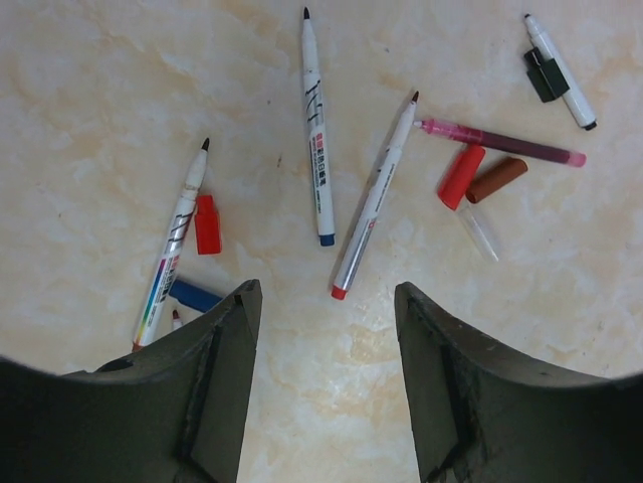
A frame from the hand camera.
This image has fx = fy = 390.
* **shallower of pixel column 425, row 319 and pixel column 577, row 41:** Pixel column 425, row 319
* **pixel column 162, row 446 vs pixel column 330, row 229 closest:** Pixel column 162, row 446
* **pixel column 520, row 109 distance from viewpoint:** 25.1 cm
